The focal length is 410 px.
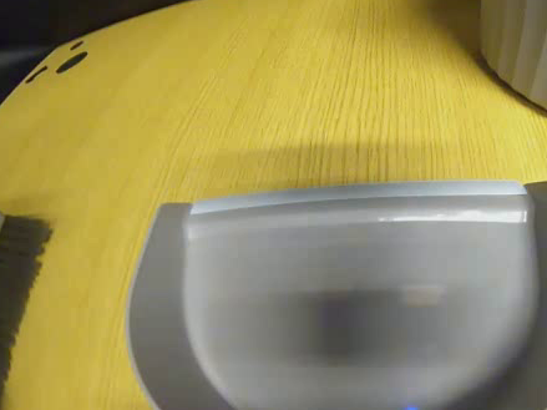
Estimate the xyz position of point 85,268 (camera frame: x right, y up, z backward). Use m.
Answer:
(-0.147, -0.046, -0.283)

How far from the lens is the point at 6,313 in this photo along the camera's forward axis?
0.269 m

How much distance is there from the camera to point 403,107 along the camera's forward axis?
0.288 meters

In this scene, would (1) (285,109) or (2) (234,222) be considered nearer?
(2) (234,222)

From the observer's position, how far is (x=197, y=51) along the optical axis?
0.440 m

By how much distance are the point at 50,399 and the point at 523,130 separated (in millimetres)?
407

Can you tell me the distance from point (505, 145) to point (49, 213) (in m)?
0.386

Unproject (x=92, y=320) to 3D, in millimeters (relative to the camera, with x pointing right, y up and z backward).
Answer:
(-131, -83, -252)

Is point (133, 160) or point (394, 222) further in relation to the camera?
point (133, 160)

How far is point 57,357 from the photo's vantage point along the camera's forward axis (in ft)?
0.800

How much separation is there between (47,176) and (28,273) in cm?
13.8

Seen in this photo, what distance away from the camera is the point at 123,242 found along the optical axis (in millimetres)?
285

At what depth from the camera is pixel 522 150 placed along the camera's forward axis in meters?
0.237

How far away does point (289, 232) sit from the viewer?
201 millimetres

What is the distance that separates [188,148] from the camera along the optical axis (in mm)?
326

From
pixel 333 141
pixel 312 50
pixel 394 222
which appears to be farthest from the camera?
pixel 312 50

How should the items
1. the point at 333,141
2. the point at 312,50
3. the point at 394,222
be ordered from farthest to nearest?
the point at 312,50 > the point at 333,141 > the point at 394,222

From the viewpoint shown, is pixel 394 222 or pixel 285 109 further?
pixel 285 109

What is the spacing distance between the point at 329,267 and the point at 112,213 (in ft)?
0.653

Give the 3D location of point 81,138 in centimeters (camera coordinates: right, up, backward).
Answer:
(-21.0, 9.5, -40.3)

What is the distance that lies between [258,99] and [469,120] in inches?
6.81

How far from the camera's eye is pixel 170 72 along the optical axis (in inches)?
16.75

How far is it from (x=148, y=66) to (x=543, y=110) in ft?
1.385
